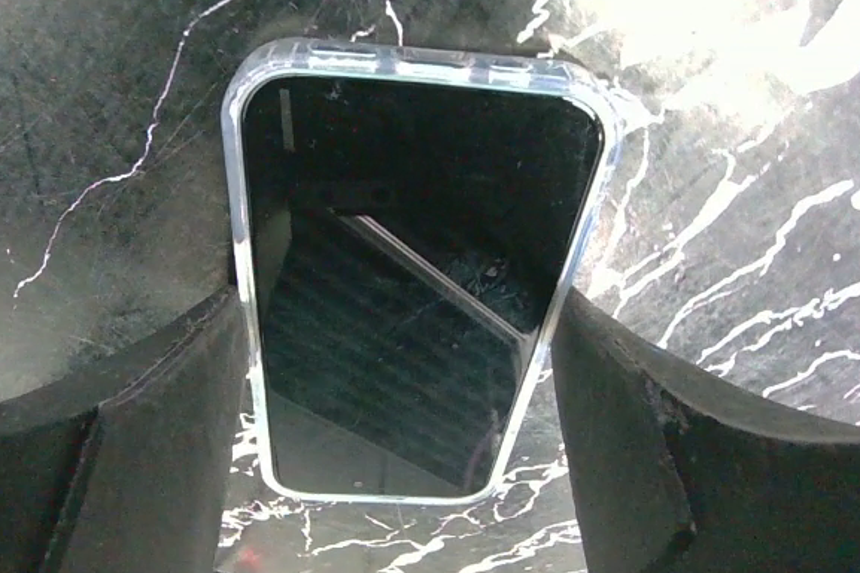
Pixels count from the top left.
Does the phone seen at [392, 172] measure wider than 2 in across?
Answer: yep
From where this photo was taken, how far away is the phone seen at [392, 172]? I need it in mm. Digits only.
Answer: 115
